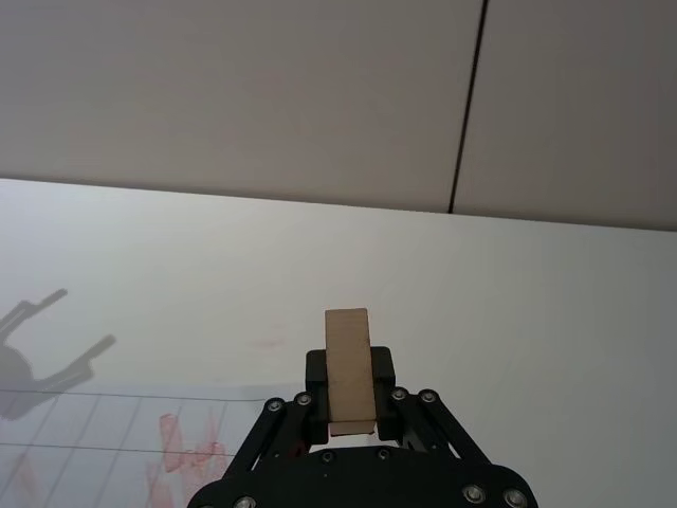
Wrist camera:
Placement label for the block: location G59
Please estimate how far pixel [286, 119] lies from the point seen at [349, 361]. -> 33.9 centimeters
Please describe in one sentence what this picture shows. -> A black mechanical gripper holds a light brown rectangular block above a white surface, with a lined sheet bearing red marks at the lower left and a pale panelled wall behind.
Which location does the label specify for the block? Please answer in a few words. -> Location G59
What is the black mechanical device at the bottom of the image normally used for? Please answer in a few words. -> Gripping and holding objects
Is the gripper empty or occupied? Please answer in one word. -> Occupied
